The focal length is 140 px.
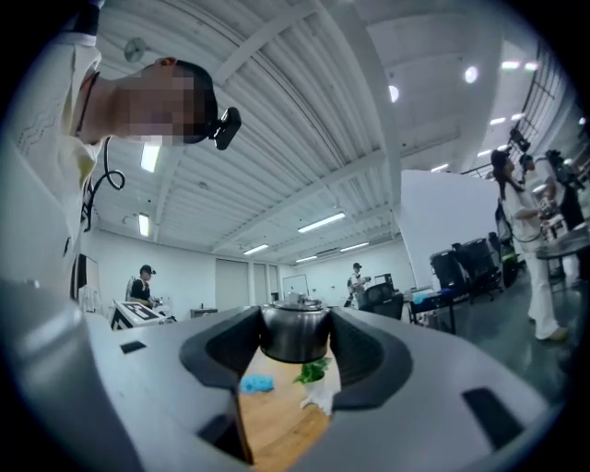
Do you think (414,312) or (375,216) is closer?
(414,312)

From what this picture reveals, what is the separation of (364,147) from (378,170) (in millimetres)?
558

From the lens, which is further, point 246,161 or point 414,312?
point 246,161

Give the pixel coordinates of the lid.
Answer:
(295, 303)

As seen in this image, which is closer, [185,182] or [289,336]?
[289,336]

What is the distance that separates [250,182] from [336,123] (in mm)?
1518

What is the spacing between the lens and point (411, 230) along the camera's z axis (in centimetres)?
223.5

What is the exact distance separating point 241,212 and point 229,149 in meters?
1.487

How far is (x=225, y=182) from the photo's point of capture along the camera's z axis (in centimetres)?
201.9

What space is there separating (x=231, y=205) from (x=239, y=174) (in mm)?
824

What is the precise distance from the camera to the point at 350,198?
8.962ft

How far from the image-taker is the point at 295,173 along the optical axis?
6.823ft

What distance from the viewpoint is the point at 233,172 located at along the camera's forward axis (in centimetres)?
188.6

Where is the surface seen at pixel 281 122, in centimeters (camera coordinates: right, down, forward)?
(-16.8, -127.2, 130.5)

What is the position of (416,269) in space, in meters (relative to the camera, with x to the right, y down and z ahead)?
(2.121, 0.605, 1.993)

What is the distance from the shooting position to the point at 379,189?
2.496 meters

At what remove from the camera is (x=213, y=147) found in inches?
56.40

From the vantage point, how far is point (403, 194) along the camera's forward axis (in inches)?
98.08
